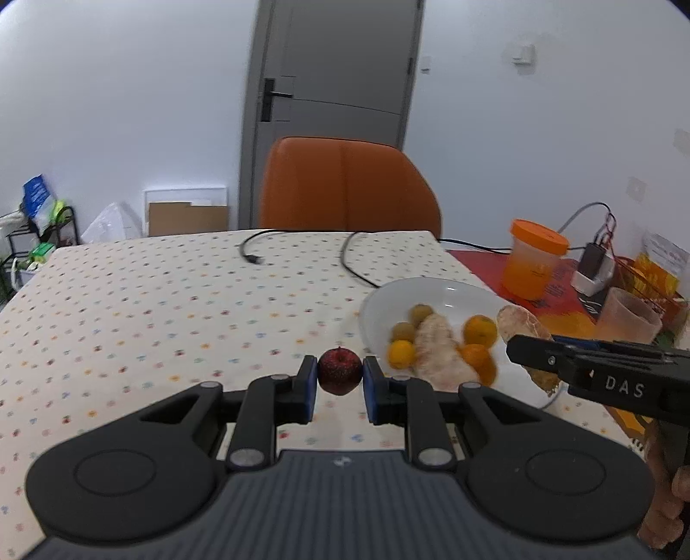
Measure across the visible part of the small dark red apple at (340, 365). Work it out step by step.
True span ≈ 2.4 cm
Opposite edges: (340, 347), (340, 396)
Span in the image = 396 − 347 = 49 px
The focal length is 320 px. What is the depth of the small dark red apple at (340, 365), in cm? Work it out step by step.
Depth = focal length × true span ÷ span in the image = 320 × 2.4 ÷ 49 = 15.7 cm
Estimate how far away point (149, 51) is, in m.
1.05
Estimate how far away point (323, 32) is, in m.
1.26
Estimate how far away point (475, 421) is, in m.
0.07
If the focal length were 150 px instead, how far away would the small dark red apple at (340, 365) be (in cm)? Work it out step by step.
Depth = focal length × true span ÷ span in the image = 150 × 2.4 ÷ 49 = 7.3 cm
